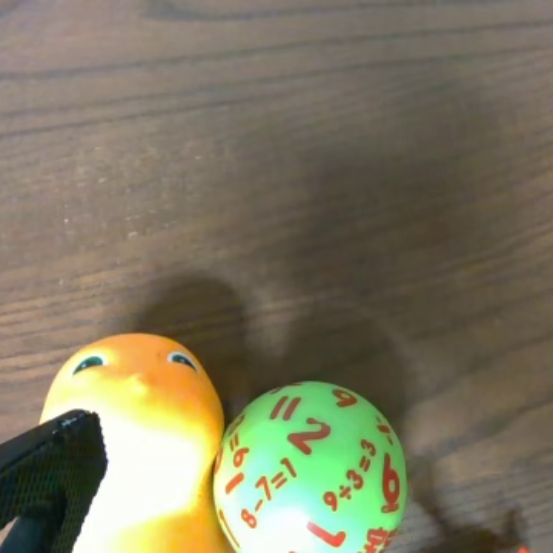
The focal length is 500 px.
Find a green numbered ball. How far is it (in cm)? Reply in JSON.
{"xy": [312, 460], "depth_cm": 14.7}
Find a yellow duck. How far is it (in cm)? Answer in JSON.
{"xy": [134, 378], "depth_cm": 15.6}
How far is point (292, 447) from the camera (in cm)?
14.9
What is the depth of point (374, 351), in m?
0.22
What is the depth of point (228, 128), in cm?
24.5
